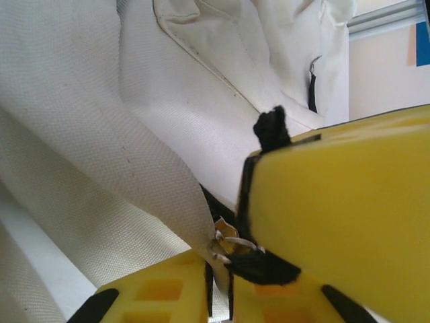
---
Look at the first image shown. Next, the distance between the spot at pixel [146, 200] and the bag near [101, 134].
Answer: 24 millimeters
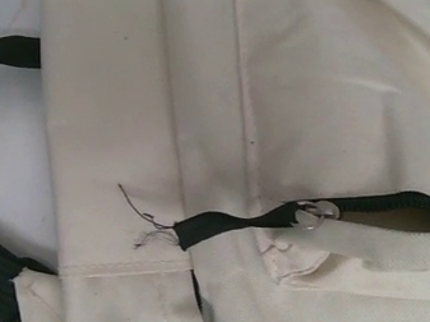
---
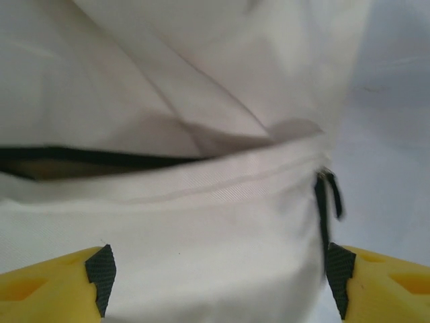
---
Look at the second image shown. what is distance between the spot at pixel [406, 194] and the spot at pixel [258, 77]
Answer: 70 millimeters
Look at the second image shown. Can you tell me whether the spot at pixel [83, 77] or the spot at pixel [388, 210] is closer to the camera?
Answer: the spot at pixel [388, 210]
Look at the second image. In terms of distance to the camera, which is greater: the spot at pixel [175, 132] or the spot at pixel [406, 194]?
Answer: the spot at pixel [175, 132]
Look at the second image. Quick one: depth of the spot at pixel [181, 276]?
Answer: 201 millimeters
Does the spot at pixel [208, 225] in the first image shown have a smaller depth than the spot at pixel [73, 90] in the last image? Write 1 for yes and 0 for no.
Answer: 1
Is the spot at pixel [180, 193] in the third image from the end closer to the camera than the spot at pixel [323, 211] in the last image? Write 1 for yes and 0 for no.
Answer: 1
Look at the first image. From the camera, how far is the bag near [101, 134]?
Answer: 80 millimeters
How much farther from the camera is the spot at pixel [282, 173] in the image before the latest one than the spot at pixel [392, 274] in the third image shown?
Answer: 124 millimeters
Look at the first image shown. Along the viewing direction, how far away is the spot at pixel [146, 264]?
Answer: 131 millimeters
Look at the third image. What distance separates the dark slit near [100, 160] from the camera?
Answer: 127 millimeters
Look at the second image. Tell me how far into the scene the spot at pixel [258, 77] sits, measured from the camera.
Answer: 200 millimeters
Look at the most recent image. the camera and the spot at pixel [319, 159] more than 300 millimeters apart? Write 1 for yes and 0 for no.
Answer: 0
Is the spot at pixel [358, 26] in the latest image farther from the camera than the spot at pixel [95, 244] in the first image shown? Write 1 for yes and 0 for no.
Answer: 1
